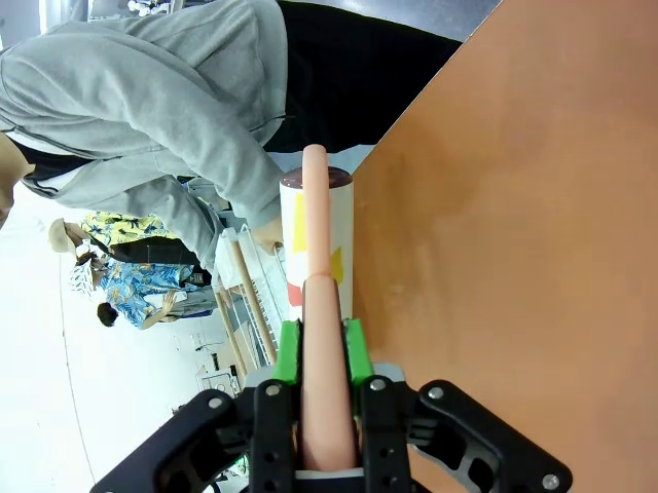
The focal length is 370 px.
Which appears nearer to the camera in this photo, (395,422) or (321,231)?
(395,422)

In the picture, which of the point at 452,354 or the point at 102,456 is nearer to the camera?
the point at 452,354

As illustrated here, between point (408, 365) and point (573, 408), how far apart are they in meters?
0.28

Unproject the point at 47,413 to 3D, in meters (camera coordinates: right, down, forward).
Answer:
(-4.115, 2.337, 3.953)

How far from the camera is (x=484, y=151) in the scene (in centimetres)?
39.9

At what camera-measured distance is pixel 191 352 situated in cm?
537.4

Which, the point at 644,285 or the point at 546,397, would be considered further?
the point at 546,397

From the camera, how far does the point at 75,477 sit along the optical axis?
3825mm

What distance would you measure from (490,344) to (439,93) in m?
0.33

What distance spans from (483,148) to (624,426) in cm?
34.7

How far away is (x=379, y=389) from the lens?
0.11 meters

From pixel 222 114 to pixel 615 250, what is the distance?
0.52 metres

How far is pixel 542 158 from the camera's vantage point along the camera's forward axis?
333mm

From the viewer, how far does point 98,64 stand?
0.40m

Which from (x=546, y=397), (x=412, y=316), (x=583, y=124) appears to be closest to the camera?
(x=583, y=124)

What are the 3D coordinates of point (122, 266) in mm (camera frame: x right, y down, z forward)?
(-1377, 87, 2225)

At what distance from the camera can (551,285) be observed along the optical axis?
340 millimetres

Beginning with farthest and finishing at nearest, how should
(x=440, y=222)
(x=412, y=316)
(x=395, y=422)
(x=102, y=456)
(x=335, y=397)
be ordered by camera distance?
(x=102, y=456)
(x=412, y=316)
(x=440, y=222)
(x=335, y=397)
(x=395, y=422)

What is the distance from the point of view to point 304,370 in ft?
0.41

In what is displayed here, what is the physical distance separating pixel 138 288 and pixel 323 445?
2.51 metres

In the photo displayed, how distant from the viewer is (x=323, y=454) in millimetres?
96

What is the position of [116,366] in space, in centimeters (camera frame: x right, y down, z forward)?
(-316.3, 167.6, 474.4)

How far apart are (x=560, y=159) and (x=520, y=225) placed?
3.40 inches
